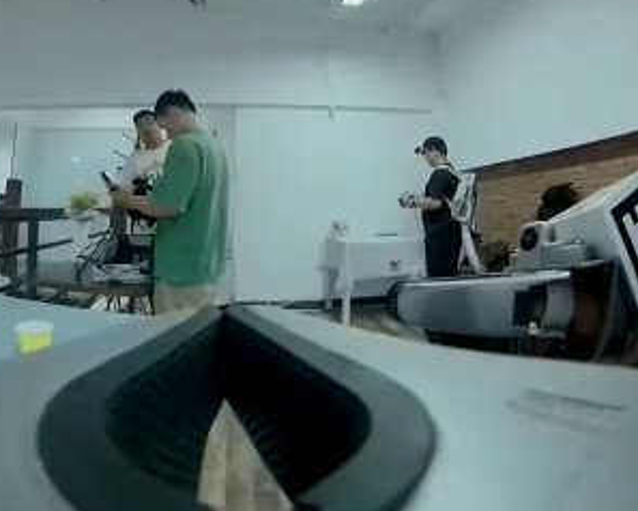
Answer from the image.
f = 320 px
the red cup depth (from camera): not in frame
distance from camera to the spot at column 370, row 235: 368 cm
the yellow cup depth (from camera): 47 cm
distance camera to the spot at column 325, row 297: 369 cm
